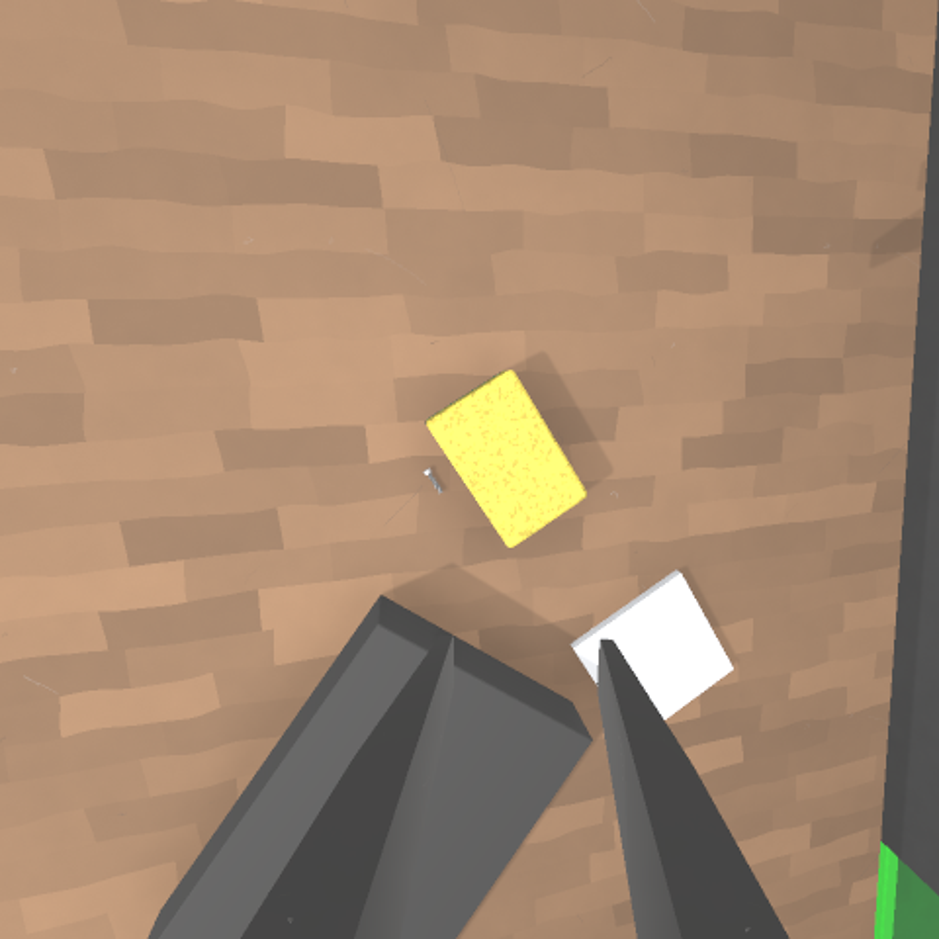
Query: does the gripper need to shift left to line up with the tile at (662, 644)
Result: no
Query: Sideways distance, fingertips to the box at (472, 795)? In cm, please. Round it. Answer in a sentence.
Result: Seen from the wrist camera, the box at (472, 795) is offset from the fingertips by 4 cm to the left.
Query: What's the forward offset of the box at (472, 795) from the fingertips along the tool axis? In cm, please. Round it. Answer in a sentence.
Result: The box at (472, 795) lies ahead of the gripper tips, along the gripper axis, by 18 cm.
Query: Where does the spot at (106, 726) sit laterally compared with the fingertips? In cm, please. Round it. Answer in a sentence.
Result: The TCP must translate sideways to align with the spot at (106, 726), by 26 cm to the left.
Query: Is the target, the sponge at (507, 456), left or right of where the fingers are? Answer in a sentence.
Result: To line up with the sponge at (507, 456), the gripper must shift left.
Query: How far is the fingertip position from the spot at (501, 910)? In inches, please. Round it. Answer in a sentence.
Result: From the fingertips, the distance to the spot at (501, 910) comes to 17 in.
